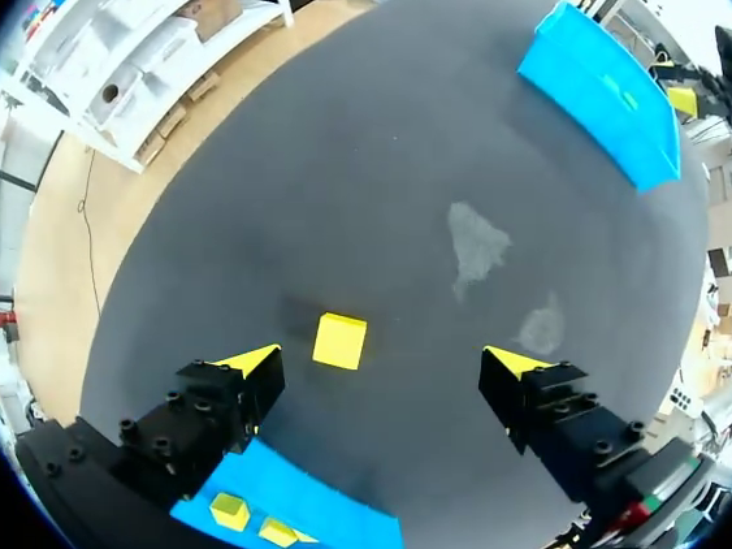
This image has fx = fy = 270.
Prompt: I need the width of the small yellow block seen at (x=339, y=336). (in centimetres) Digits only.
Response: 2.9

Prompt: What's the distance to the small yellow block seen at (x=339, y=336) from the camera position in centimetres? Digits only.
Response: 16.9

